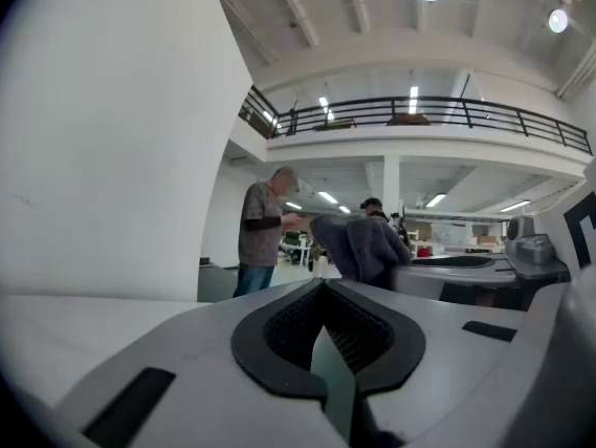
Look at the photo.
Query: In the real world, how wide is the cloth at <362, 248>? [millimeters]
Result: 53 millimeters
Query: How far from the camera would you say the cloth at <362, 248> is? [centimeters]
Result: 11.2 centimeters
